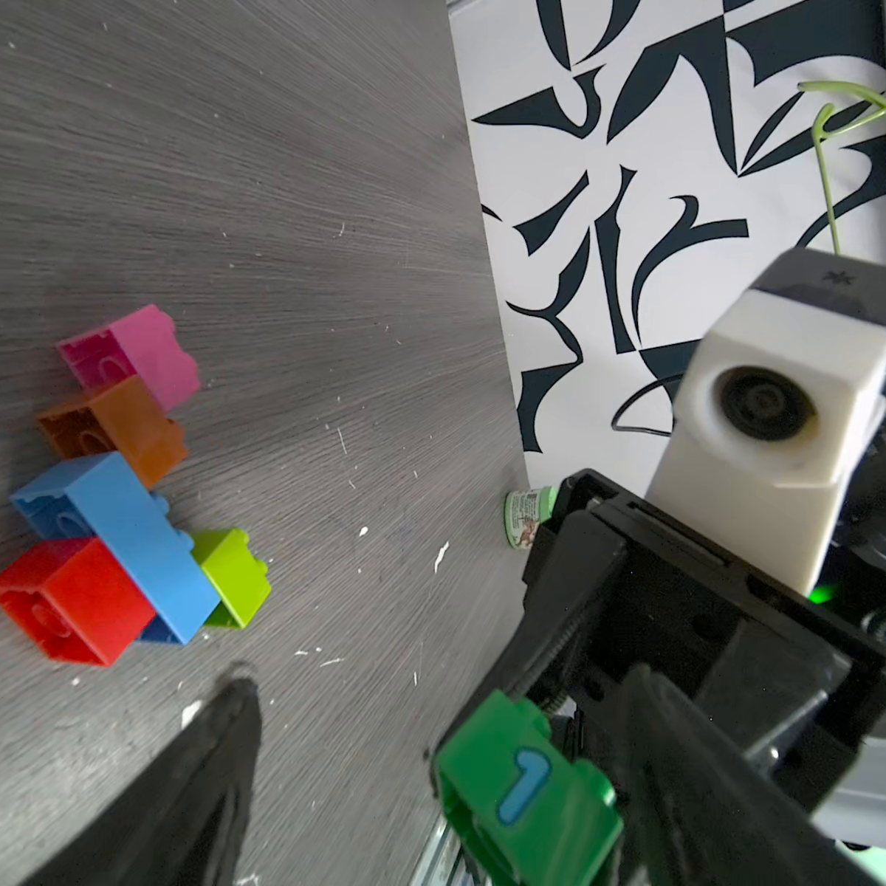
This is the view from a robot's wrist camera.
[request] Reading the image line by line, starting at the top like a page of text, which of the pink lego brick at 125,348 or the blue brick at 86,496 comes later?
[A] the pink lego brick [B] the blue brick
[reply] B
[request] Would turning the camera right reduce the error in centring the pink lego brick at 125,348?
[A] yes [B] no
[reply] B
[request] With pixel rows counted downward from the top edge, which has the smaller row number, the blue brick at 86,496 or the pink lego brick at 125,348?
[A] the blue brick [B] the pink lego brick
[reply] B
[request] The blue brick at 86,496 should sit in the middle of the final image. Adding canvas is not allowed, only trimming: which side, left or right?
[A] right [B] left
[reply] A
